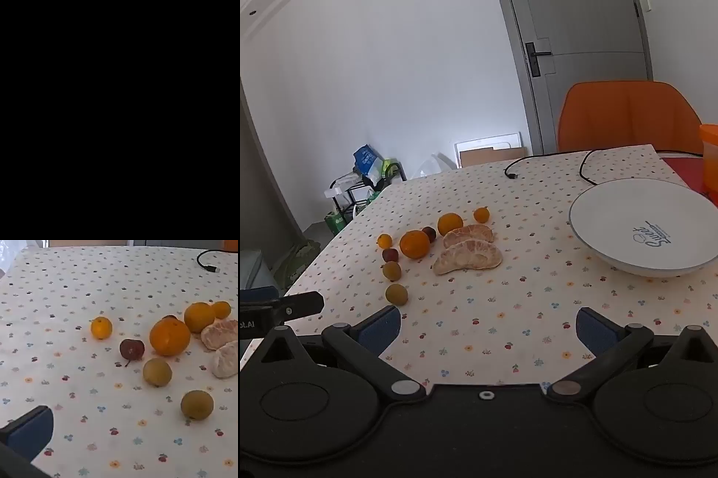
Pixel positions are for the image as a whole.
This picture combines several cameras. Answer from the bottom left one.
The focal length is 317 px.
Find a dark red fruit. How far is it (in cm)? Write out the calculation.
Location: (132, 350)
Edges: (119, 350), (145, 350)
Size in the image = 145 - 119 = 26 px
Actual size: about 2.7 cm
Depth = focal length * actual size / size in the image = 317 * 2.7 / 26 = 32.9 cm
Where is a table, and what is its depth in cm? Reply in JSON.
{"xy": [60, 288], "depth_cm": 45.4}
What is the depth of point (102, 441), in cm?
24.2
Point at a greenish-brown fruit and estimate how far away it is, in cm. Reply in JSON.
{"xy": [196, 405], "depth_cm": 26.4}
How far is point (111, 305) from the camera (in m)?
0.424
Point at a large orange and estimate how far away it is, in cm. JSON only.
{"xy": [170, 337], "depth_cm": 32.8}
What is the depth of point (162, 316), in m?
0.414
